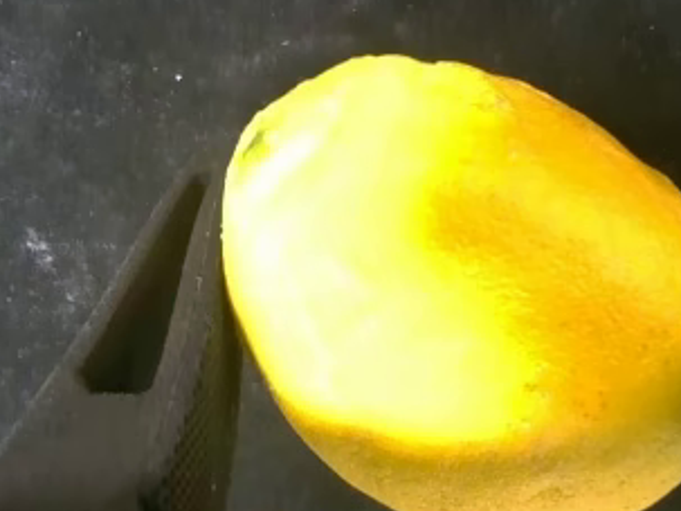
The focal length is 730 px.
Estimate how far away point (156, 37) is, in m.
0.117
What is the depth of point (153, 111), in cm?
12.1
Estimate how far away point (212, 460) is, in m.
0.088
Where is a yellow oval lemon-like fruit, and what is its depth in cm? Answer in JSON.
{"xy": [479, 284], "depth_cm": 8.1}
